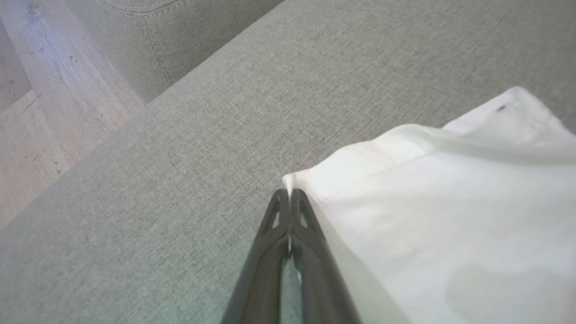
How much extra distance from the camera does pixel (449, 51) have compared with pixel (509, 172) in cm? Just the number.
2.9
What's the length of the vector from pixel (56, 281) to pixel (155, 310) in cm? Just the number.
5.8
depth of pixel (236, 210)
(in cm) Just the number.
10.6
